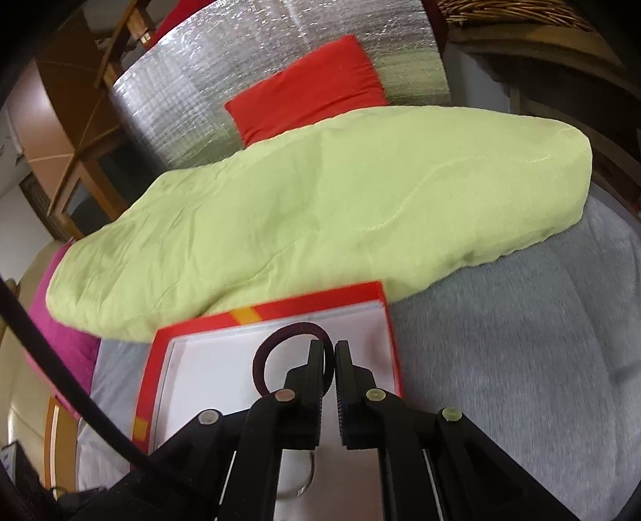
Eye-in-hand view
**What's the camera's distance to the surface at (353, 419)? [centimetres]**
7.2 centimetres

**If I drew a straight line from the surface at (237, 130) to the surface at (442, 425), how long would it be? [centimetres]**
80.6 centimetres

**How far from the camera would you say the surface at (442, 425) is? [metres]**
0.062 metres

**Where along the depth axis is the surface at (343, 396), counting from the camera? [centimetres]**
8.0 centimetres

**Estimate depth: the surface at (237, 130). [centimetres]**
61.0 centimetres

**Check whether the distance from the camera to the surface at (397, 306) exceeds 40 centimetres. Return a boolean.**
False

